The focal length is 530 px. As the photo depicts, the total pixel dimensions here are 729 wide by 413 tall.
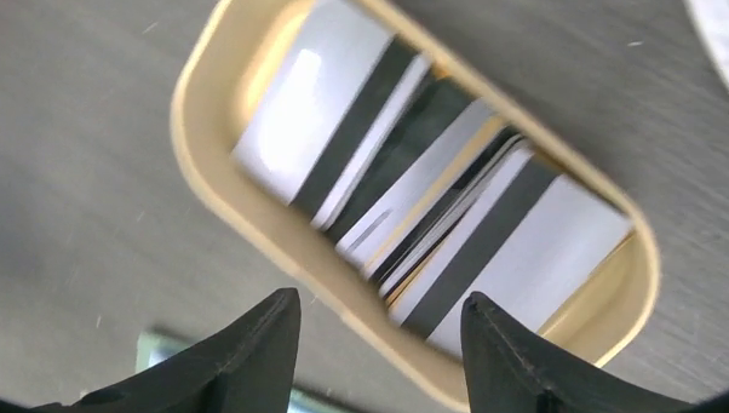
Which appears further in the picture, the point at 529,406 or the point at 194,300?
the point at 194,300

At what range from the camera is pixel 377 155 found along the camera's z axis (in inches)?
8.62

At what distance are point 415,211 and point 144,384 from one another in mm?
141

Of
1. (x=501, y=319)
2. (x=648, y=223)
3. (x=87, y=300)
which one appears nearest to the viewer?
(x=501, y=319)

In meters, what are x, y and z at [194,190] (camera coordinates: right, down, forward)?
(-0.086, -0.008, 0.270)

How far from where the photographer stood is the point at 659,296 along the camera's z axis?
20.4 centimetres

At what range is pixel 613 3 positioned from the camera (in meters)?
0.191

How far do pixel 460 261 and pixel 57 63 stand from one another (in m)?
0.234

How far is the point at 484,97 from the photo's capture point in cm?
19.7

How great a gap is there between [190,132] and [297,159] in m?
0.044

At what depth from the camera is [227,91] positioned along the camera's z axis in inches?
9.21

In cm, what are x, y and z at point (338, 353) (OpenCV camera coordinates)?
(-1.3, 7.4, 26.0)

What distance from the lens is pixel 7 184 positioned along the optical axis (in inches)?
12.31

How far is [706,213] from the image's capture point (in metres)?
0.193

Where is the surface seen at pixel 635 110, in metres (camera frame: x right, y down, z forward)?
(0.103, -0.036, 0.195)

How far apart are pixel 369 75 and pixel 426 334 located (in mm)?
107

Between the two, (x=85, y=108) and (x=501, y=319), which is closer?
(x=501, y=319)

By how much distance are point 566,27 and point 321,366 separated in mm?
191

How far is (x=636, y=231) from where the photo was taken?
0.184m

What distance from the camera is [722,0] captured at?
0.573 feet

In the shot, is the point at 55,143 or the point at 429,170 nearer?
the point at 429,170

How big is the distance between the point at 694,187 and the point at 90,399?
0.676 feet

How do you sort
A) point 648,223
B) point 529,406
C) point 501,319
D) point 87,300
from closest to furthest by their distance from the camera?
point 529,406 < point 501,319 < point 648,223 < point 87,300
